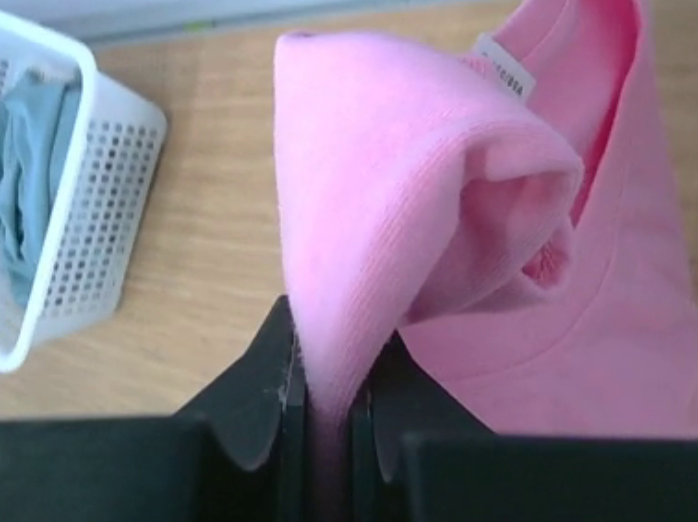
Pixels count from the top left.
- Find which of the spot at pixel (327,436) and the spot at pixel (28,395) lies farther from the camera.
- The spot at pixel (28,395).
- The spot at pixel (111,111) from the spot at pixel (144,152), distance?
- 6.2 centimetres.
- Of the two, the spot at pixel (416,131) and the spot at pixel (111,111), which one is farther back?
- The spot at pixel (111,111).
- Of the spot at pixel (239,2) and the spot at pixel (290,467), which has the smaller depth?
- The spot at pixel (290,467).
